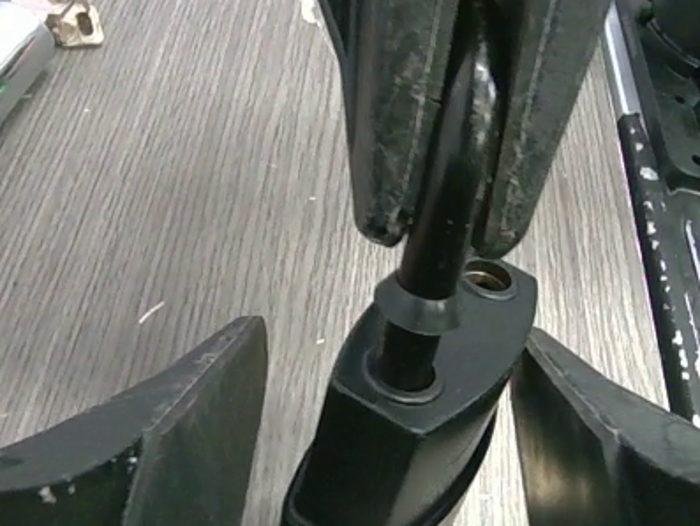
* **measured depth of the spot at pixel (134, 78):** 10.3 inches
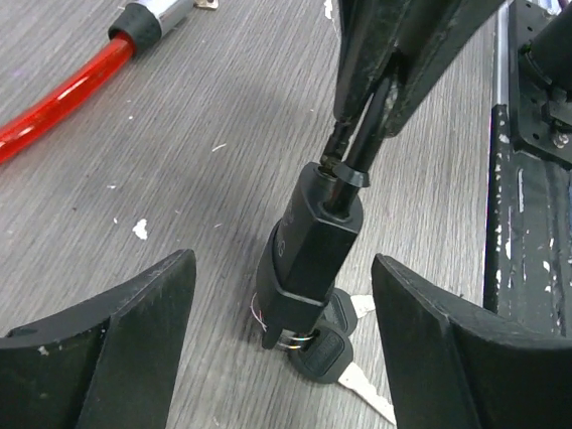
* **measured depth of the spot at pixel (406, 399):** 4.1 inches
